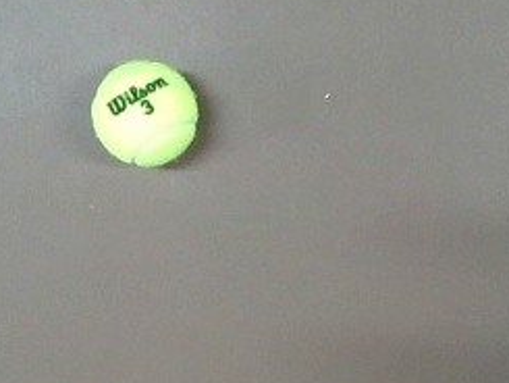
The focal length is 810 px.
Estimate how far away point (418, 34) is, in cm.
55.1
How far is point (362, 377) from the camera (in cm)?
59.8
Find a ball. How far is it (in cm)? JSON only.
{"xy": [146, 113], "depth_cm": 50.6}
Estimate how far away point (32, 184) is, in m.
0.58
